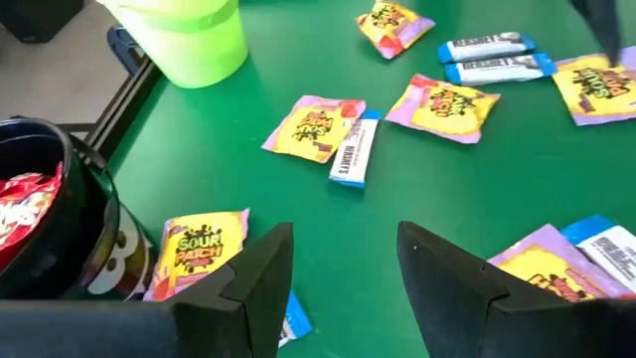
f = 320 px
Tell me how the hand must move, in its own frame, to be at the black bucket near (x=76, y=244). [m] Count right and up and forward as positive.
(-0.150, -0.040, +0.062)
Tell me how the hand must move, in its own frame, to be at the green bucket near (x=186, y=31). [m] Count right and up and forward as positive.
(-0.147, +0.088, +0.261)
